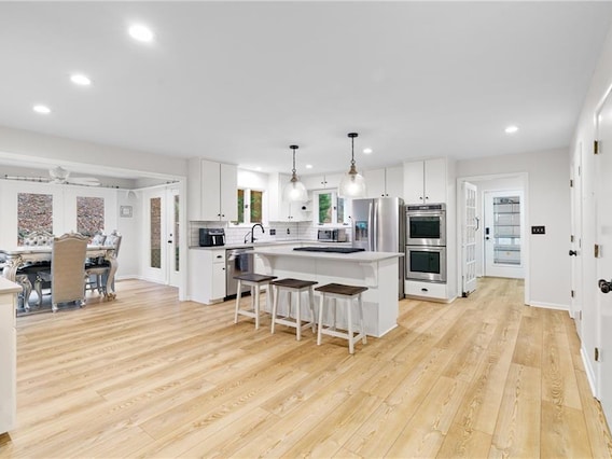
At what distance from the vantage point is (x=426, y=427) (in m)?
1.95

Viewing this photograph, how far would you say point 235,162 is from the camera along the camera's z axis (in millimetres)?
5650

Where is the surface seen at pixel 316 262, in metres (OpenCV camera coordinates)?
(0.13, 0.40, 3.97)

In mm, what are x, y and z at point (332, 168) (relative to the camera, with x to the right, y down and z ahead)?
(505, -1158, 6220)

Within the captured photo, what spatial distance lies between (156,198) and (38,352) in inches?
180

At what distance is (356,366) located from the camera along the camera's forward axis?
2787 millimetres

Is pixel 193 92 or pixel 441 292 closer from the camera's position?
pixel 193 92

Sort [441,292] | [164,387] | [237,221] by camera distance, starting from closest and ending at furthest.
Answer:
[164,387], [441,292], [237,221]

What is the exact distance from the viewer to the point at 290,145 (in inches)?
177

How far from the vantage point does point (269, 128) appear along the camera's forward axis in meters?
3.73

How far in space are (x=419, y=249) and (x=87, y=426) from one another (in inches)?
185

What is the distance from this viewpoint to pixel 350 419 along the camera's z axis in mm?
2034

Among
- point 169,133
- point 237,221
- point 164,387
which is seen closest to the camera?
point 164,387

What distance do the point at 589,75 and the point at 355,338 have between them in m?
2.88

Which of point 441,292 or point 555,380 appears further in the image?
point 441,292

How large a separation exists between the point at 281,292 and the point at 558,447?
3101 millimetres

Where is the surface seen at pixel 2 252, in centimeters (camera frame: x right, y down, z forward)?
(-436, 33, 477)

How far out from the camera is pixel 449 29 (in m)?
1.85

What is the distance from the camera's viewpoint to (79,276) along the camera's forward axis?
16.0 ft

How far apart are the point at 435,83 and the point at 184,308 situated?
431 centimetres

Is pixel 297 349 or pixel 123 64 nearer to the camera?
pixel 123 64

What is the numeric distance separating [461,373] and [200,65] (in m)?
3.08

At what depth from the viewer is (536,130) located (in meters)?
3.79
